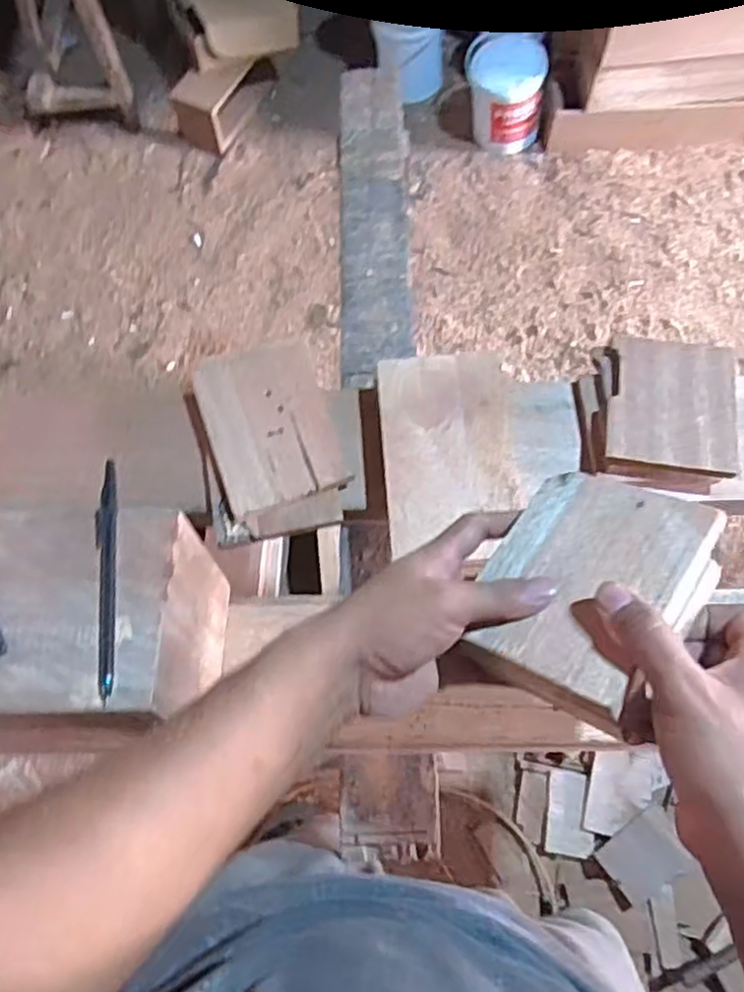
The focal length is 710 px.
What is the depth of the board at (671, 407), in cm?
63.0
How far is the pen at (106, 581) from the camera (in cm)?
43.8
